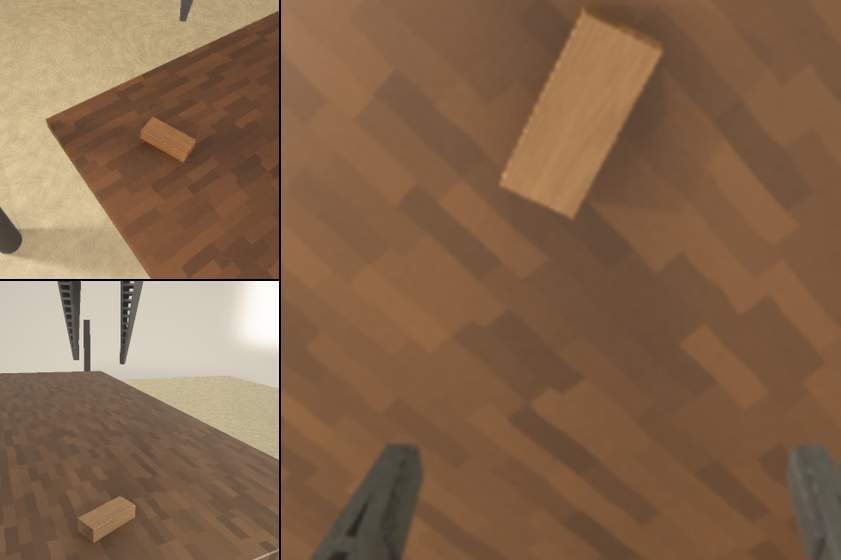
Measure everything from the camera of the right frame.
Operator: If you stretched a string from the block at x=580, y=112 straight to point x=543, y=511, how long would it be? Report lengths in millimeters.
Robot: 291 mm.
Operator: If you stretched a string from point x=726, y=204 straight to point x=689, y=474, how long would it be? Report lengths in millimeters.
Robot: 195 mm.
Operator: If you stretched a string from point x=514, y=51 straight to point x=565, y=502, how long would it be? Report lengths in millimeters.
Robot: 307 mm.
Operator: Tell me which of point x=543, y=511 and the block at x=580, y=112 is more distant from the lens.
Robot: Point x=543, y=511.
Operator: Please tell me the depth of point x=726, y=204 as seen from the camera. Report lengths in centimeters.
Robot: 40 cm.
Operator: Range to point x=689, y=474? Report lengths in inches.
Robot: 19 in.
